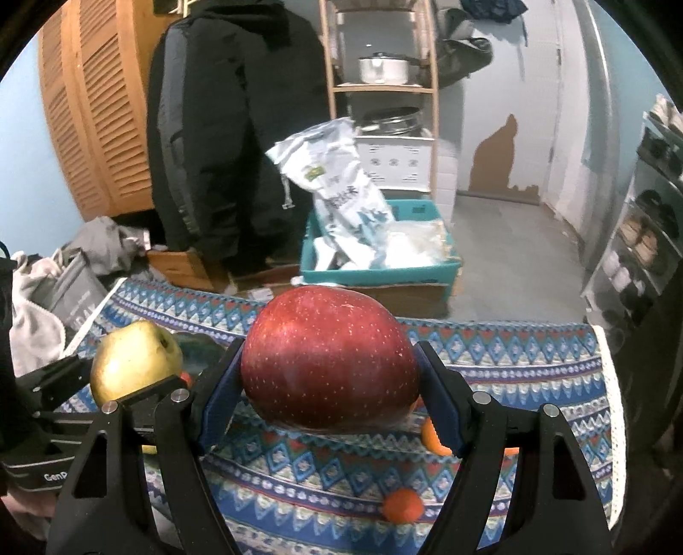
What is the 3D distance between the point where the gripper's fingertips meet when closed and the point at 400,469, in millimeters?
258

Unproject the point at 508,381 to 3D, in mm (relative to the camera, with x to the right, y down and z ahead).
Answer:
(272, 161, 312)

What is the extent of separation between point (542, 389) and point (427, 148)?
2.061 feet

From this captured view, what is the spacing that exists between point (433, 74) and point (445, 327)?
2.086ft

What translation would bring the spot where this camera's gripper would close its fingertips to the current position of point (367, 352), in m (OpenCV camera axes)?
(0.011, -0.011, -0.044)

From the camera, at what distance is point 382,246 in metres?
0.583

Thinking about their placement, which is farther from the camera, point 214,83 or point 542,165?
point 542,165

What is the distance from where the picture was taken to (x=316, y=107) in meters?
0.623

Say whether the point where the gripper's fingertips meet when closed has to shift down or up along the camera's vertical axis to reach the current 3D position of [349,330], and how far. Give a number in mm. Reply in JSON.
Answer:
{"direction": "up", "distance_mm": 18}

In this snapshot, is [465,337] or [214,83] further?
[214,83]

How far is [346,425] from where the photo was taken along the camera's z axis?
0.084 meters

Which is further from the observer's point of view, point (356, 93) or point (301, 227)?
point (356, 93)

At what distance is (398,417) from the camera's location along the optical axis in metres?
0.089

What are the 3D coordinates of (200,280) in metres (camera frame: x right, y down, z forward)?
(-0.514, 0.015, 0.960)

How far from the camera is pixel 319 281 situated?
1.855 feet

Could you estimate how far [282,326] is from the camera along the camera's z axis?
9.0 cm

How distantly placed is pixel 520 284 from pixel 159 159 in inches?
53.53

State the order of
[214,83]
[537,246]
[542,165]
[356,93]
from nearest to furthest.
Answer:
[214,83]
[356,93]
[537,246]
[542,165]

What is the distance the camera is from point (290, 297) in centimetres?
10.1

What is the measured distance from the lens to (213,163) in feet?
1.684

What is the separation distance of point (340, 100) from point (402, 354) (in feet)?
3.131

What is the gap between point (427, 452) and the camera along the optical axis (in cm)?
26.9

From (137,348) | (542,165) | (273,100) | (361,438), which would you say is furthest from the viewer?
(542,165)

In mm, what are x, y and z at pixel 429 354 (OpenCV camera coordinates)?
(39, 31, 96)

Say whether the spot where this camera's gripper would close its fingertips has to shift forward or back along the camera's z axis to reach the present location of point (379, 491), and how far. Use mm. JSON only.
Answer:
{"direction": "forward", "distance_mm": 109}

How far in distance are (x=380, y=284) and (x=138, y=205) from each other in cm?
88.6

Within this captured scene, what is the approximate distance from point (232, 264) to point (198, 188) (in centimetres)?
44.6
